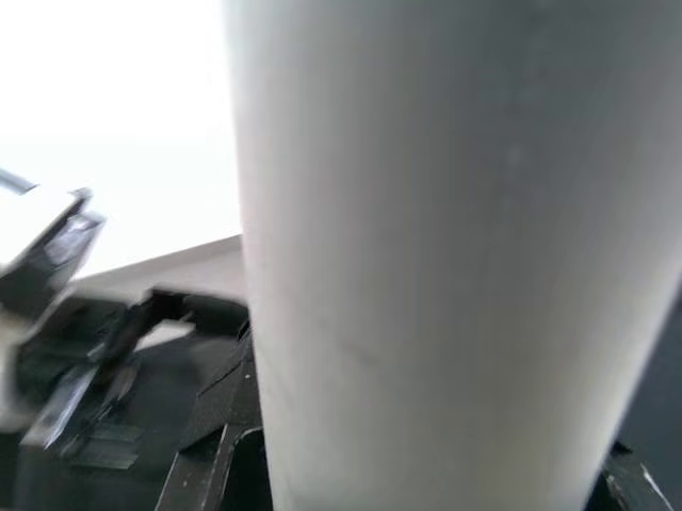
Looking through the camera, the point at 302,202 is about 0.050 meters away.
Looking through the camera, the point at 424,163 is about 0.043 meters away.
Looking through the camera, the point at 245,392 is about 0.069 meters away.
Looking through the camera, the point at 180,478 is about 0.061 meters away.
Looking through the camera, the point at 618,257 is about 0.047 meters away.
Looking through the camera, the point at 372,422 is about 0.056 meters away.
